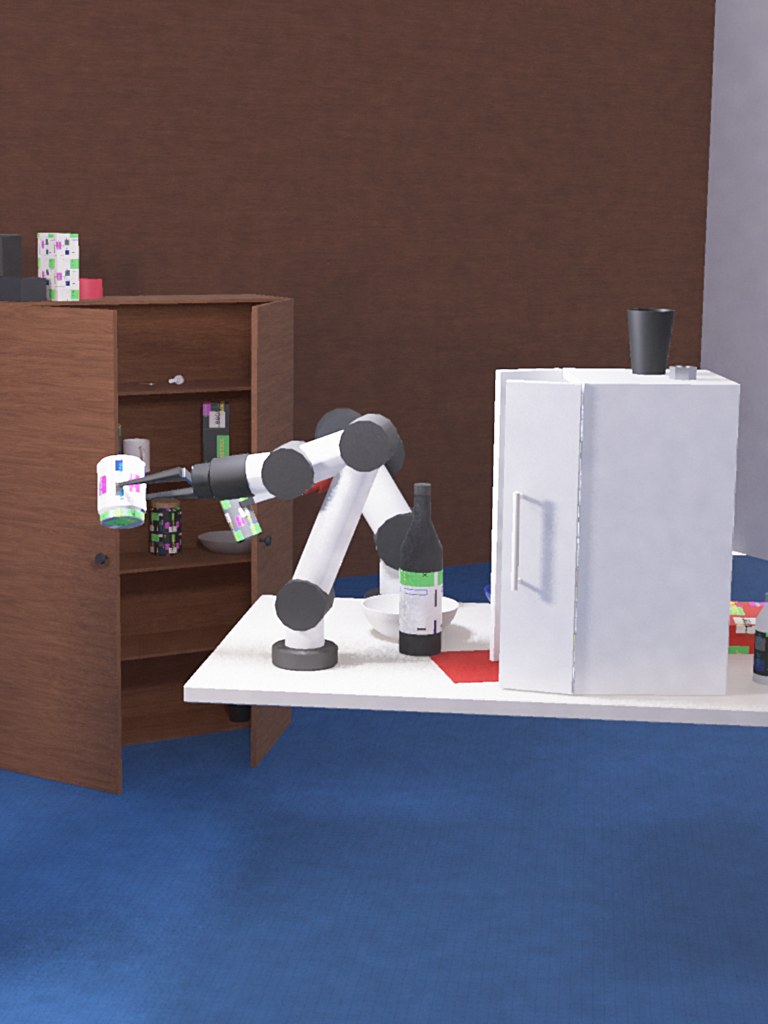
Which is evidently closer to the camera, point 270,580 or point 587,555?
point 587,555

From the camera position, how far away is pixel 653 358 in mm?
3062

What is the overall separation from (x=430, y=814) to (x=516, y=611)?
1.475 m

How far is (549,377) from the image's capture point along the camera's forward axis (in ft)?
10.357

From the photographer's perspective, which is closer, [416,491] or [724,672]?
[724,672]

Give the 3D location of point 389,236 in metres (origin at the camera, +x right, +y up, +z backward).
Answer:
(0.021, 1.047, -6.982)

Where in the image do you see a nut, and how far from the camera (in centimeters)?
(683,373), 299.0 centimeters

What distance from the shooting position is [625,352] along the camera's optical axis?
7631 millimetres

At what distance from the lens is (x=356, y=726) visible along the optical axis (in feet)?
16.686

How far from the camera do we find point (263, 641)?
3.341m

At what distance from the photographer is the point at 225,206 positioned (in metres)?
6.622

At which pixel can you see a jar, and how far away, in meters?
(124, 498), 3.140 meters

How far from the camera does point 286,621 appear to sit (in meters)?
3.127

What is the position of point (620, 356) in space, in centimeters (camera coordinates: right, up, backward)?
(98.1, 64.5, -762.1)

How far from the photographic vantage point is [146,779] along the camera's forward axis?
4.596 metres

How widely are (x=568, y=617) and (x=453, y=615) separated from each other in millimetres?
422

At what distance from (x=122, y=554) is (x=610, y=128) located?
3.353m

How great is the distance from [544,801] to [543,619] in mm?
1577

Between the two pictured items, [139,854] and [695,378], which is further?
[139,854]
